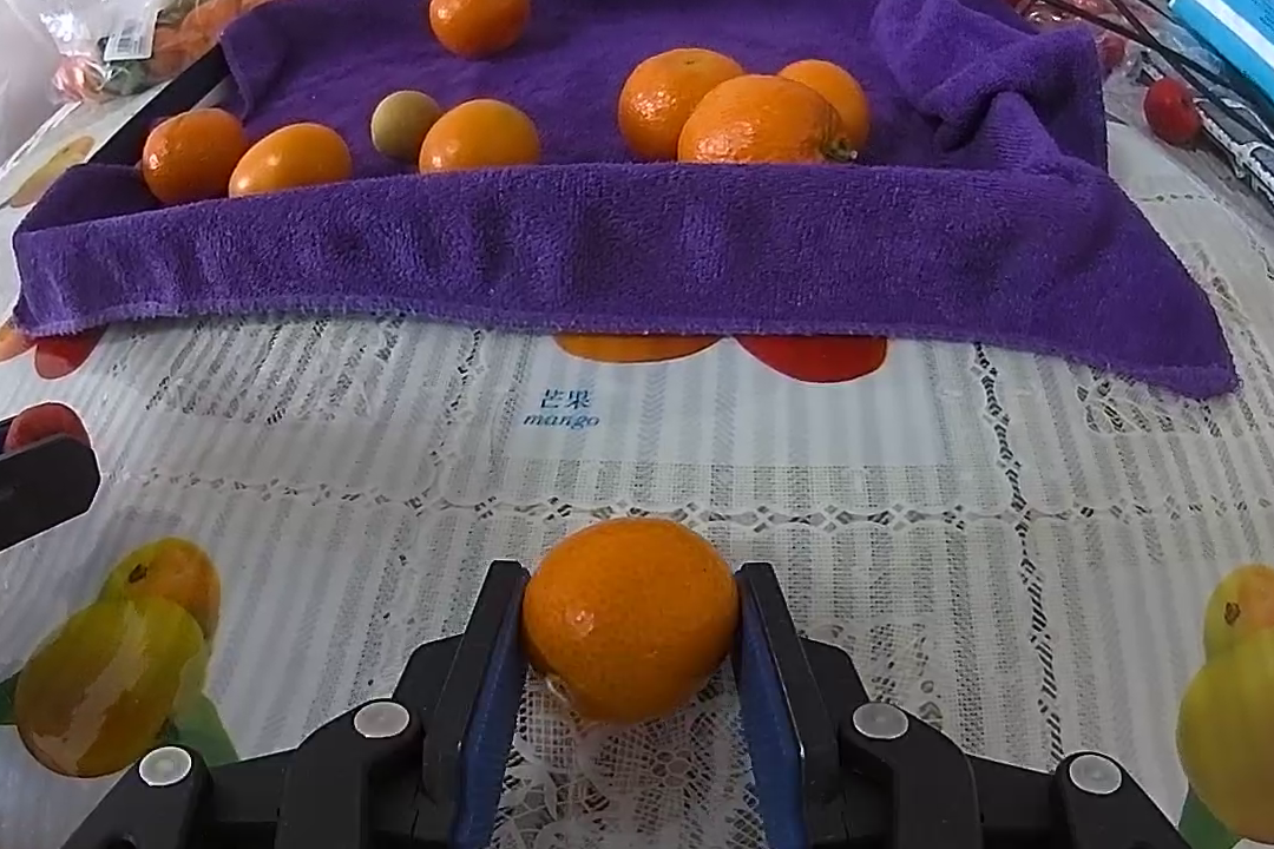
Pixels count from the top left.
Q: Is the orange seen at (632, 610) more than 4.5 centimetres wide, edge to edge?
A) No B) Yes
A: A) No
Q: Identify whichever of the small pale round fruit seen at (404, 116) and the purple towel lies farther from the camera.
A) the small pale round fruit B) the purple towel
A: A) the small pale round fruit
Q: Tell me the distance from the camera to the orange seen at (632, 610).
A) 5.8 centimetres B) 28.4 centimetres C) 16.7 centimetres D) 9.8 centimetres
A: D) 9.8 centimetres
